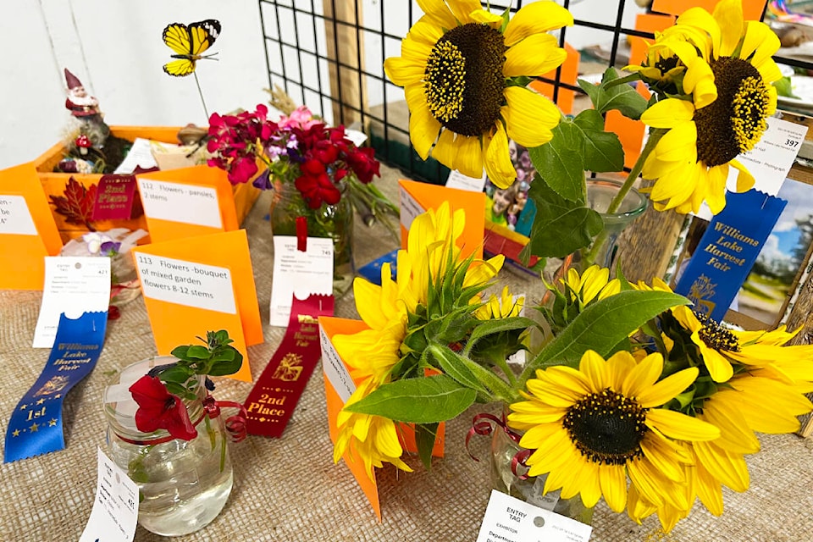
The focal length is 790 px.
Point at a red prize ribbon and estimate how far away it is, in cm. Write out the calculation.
Pixel: (287, 369)
Edges: (258, 434), (321, 296)
Apparent span = √((321 − 258)² + (434 − 296)²) = 152 px
True span ≈ 13.2 cm
Distance = focal length × true span ÷ apparent span = 790 × 13.2 ÷ 152 = 68.6 cm
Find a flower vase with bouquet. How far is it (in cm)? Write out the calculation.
Pixel: (302, 175)
Edges: (212, 114), (390, 228)
Apparent span = √((390 − 212)² + (228 − 114)²) = 211 px
True span ≈ 19.7 cm
Distance = focal length × true span ÷ apparent span = 790 × 19.7 ÷ 211 = 73.8 cm
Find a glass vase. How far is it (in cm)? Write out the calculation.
Pixel: (318, 227)
Edges: (274, 180), (355, 273)
Apparent span = √((355 − 274)² + (273 − 180)²) = 123 px
True span ≈ 11.9 cm
Distance = focal length × true span ÷ apparent span = 790 × 11.9 ÷ 123 = 76.4 cm
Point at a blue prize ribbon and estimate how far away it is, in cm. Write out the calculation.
Pixel: (729, 251)
Edges: (694, 310), (763, 193)
Apparent span = √((763 − 694)² + (310 − 193)²) = 136 px
True span ≈ 10.9 cm
Distance = focal length × true span ÷ apparent span = 790 × 10.9 ÷ 136 = 63.3 cm
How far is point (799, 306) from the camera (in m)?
0.609
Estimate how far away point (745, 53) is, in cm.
43.9
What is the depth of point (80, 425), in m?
0.651
